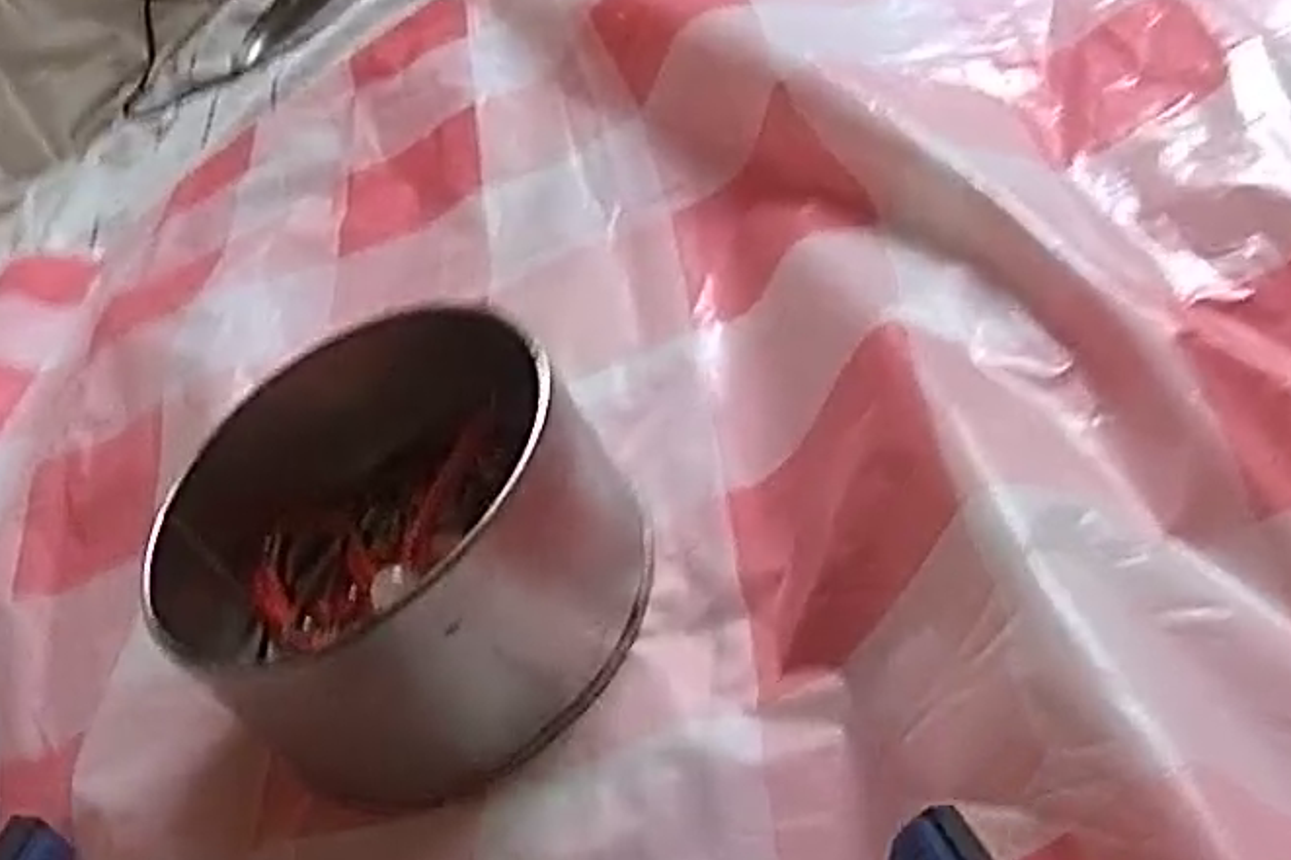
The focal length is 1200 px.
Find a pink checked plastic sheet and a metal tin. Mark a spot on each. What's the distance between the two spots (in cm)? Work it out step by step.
Pink checked plastic sheet: at (1284, 273), depth ≈ 18.2 cm
Metal tin: at (515, 626), depth ≈ 21.7 cm
Offset across the image ≈ 15.5 cm
Depth offset = 21.7 - 18.2 = 3.5 cm
Distance = sqrt(offset across the image^2 + depth offset^2) = sqrt(15.5^2 + 3.5^2) = 15.9 cm
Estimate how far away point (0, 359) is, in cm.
49.8
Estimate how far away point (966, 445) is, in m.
0.181
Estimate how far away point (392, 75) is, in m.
0.468
